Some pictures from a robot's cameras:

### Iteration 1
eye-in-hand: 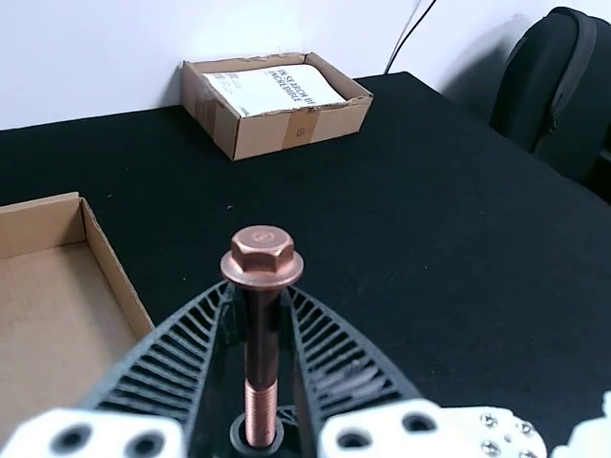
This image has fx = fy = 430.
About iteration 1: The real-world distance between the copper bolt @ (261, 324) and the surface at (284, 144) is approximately 40.1 cm.

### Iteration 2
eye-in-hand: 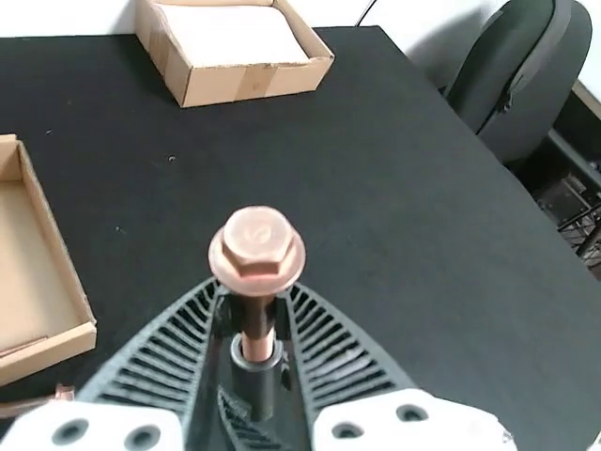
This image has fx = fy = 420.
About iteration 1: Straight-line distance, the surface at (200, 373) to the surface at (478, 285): 36.8 cm.
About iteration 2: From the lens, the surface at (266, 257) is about 9.7 cm away.
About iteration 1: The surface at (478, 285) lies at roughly 40.8 cm from the camera.
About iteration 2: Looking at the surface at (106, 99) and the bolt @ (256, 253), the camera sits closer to the bolt @ (256, 253).
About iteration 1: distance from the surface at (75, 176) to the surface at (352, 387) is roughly 40.2 cm
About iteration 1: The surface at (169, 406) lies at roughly 8.2 cm from the camera.
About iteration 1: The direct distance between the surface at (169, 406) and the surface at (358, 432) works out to 3.6 cm.
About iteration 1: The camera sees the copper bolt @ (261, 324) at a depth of 11.5 cm.
